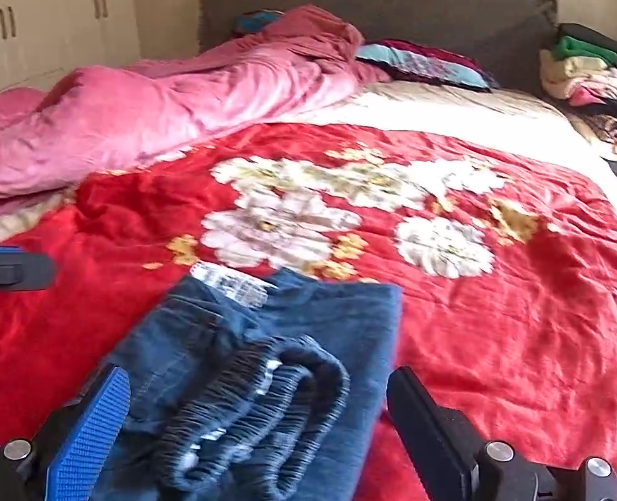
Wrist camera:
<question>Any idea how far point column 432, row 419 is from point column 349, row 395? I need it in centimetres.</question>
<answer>14.2 cm</answer>
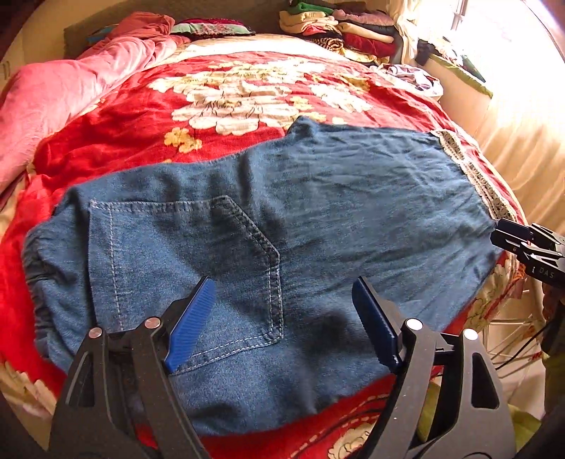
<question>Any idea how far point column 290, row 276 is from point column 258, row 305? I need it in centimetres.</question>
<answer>2.5 cm</answer>
